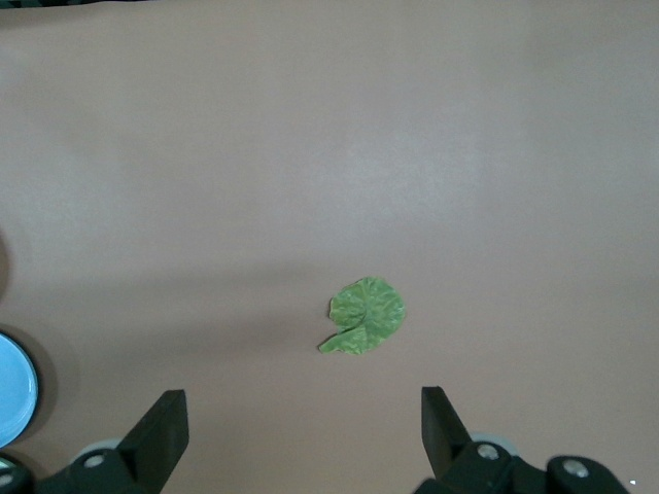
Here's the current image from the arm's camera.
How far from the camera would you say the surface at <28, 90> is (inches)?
It's about 23.1in away.

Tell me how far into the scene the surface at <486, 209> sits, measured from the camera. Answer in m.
It's roughly 0.602m from the lens.

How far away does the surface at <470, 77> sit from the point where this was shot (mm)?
I'd say 588mm.

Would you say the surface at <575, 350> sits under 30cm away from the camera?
nope

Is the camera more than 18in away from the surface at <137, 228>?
yep

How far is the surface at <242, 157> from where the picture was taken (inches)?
Somewhere near 23.4in.

